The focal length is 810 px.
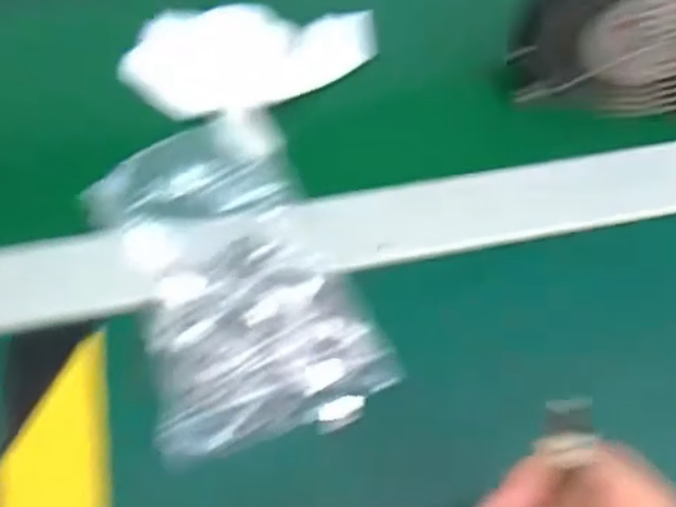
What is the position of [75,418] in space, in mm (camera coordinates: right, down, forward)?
(-111, 69, 349)

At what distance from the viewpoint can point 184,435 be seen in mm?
333

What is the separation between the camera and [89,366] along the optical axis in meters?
0.358

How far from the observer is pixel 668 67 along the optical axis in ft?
1.339

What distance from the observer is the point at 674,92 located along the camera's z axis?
1.400 ft

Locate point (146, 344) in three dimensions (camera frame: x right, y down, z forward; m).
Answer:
(-0.085, 0.039, 0.363)

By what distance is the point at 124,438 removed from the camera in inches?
13.52

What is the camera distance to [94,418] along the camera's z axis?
13.83 inches

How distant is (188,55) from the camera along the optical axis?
17.72 inches

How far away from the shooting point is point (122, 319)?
36.7cm

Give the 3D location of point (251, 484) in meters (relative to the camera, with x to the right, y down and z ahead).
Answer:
(-0.038, 0.100, 0.364)

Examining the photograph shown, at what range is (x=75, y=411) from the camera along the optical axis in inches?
13.79
